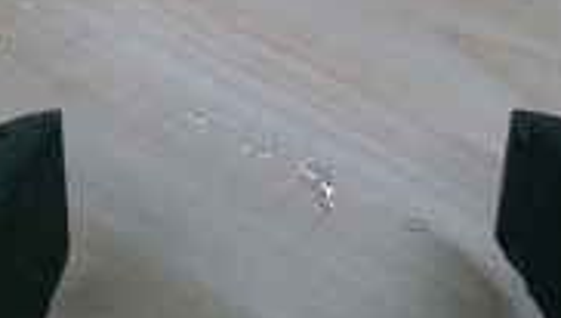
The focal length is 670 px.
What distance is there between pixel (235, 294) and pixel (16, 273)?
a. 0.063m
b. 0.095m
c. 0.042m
c. 0.042m
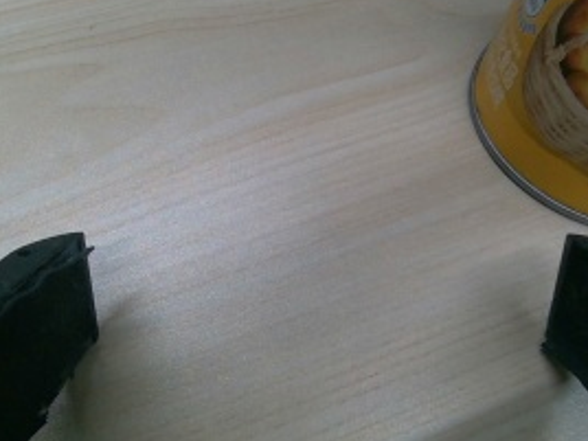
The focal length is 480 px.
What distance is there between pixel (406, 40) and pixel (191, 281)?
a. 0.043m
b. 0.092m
b. 0.092m
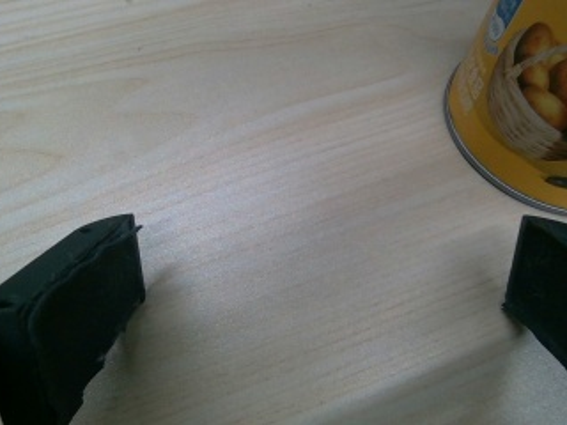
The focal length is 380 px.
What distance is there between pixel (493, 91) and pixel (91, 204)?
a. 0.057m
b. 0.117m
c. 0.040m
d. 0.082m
b. 0.117m
